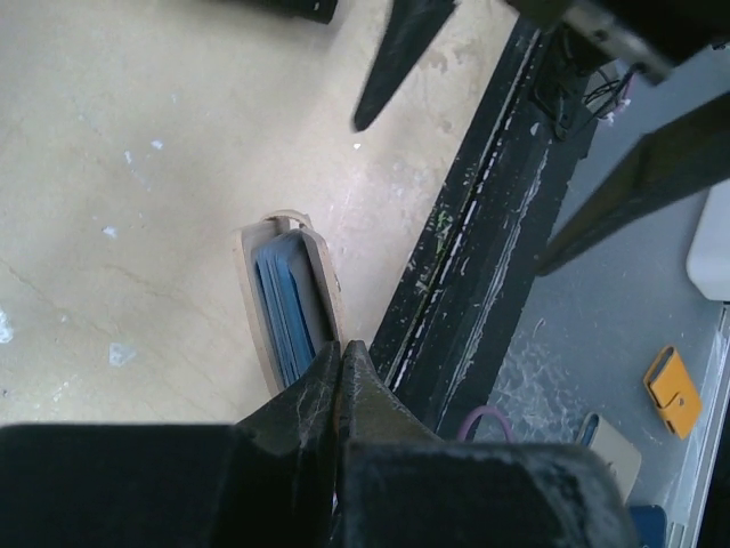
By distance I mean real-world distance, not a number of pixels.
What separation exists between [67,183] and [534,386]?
0.472 metres

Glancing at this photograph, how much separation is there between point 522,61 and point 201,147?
1.247 feet

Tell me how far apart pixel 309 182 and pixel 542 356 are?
0.324 meters

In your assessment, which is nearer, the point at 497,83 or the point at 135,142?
the point at 135,142

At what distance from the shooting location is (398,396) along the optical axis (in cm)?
41.4

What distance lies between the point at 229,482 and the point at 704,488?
864mm

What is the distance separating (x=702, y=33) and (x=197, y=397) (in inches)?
13.80

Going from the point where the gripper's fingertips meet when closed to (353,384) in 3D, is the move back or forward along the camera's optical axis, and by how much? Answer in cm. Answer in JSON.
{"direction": "back", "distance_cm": 4.5}

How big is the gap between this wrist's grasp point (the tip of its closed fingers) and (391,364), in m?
0.275

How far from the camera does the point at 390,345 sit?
1.361 feet

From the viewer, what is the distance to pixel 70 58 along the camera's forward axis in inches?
11.66

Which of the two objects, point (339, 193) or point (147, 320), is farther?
point (339, 193)

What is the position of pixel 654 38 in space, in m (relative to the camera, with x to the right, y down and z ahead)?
(0.105, -0.089, 0.162)

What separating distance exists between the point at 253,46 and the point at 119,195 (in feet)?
0.527

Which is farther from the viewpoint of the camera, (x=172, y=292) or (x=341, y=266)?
(x=341, y=266)

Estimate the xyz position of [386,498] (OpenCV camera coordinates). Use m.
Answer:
(0.001, 0.015, 0.030)

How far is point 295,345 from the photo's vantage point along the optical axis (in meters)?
0.146

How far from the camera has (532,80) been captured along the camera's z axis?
1.664 feet

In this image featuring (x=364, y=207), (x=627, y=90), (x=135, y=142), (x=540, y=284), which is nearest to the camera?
(x=135, y=142)

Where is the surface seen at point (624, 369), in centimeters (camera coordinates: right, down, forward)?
(33.2, 11.9, 57.5)

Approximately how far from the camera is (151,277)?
31.8 centimetres

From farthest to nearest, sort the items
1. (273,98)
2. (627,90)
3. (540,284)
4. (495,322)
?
(627,90), (540,284), (495,322), (273,98)

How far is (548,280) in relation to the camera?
1.663 ft

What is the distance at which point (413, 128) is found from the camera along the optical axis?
1.413 ft

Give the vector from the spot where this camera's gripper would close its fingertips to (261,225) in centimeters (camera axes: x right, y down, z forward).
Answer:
(-3.4, -4.5, 2.4)

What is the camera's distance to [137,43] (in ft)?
1.036

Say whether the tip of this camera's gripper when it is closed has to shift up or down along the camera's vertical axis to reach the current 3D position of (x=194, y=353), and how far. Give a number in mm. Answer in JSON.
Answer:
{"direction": "down", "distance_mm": 32}
